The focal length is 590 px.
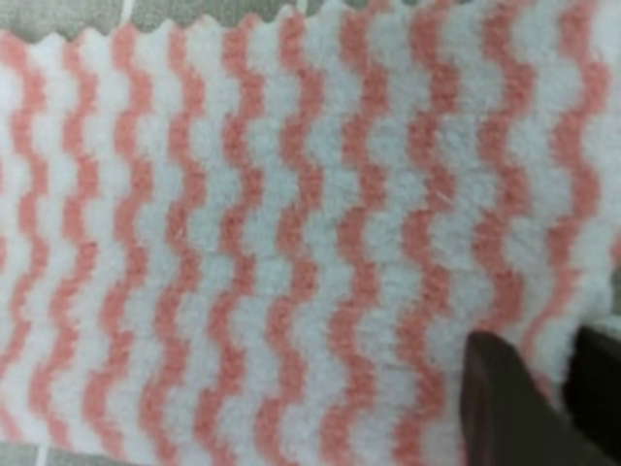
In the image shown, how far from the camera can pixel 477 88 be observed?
5.32 inches

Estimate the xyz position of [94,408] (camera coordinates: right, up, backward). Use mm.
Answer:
(-53, -41, -155)

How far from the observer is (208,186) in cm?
15.6

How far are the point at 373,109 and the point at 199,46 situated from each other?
0.169ft

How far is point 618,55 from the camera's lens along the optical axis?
127 millimetres

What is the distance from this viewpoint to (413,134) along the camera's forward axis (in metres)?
0.139

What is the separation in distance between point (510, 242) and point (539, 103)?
0.102 feet

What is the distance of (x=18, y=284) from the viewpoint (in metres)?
0.171

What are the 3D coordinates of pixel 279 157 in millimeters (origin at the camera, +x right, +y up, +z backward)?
(-5, 23, -150)

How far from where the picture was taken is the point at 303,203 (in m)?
0.147

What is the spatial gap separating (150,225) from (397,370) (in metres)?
0.076

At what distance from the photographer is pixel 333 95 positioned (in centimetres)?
14.7

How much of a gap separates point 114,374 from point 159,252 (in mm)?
34

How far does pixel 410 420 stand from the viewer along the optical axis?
13.2 cm

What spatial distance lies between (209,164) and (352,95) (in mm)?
42

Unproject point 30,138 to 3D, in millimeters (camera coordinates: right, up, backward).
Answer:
(-79, 33, -174)

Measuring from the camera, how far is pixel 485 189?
0.133 m

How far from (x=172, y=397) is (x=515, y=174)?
0.321 ft
